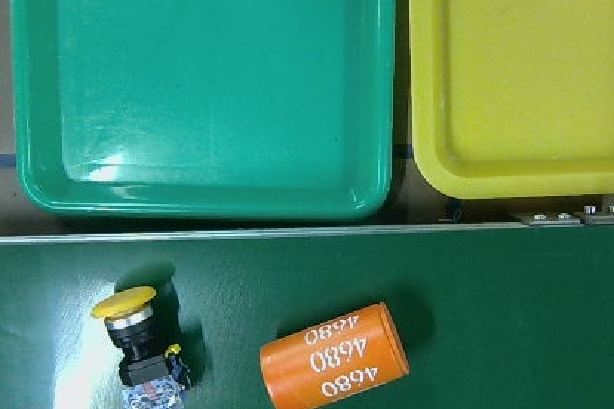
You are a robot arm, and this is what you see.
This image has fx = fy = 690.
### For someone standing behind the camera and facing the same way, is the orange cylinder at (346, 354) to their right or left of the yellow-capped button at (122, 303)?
Right

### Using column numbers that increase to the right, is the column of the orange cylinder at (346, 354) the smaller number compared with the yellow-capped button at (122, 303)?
No

